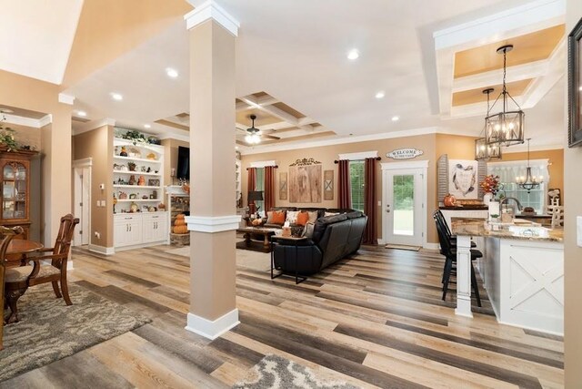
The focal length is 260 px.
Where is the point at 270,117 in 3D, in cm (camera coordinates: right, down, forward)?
(-49, -184, 618)

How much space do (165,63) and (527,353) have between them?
4.73m

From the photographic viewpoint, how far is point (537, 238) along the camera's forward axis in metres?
2.43

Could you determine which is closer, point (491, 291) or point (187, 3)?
point (187, 3)

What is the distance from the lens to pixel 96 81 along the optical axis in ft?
12.6

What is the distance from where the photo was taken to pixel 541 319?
2.44 meters

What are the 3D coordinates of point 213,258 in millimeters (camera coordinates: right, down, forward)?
(-701, 574, 2336)

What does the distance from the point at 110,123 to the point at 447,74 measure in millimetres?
6421

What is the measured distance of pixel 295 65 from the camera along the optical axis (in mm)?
3338

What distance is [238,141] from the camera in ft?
27.8

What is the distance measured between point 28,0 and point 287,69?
3.60m

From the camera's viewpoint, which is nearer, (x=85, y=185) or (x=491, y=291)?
(x=491, y=291)

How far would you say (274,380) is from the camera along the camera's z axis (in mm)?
1800

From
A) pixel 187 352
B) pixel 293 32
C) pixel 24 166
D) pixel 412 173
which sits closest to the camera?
pixel 187 352

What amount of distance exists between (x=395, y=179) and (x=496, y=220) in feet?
9.55

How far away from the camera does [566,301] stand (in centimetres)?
120

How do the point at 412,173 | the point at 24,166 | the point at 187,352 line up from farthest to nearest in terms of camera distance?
the point at 412,173 → the point at 24,166 → the point at 187,352

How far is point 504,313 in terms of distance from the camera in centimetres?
259

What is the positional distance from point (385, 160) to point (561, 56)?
3.82 metres

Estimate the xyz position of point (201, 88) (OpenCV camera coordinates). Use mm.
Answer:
(-831, -979, 2406)

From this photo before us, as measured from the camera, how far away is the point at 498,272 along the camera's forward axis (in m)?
2.70

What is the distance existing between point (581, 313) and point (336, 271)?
3.39 meters

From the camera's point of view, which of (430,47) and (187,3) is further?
(430,47)
